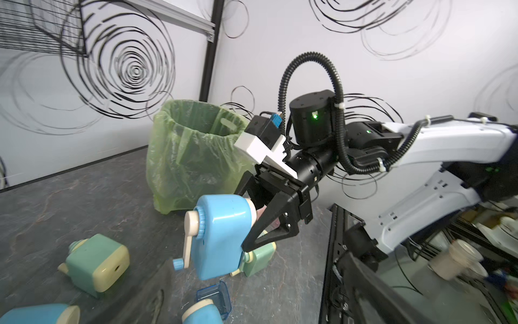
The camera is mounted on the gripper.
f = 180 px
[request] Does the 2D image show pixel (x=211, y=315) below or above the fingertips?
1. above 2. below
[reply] 2
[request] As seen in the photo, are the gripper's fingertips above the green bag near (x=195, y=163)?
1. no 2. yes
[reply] 1
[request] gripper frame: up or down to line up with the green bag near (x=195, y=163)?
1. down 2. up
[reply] 1
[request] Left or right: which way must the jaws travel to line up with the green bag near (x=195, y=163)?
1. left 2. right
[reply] 1
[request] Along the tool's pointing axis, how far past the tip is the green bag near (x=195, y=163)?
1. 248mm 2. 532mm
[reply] 1
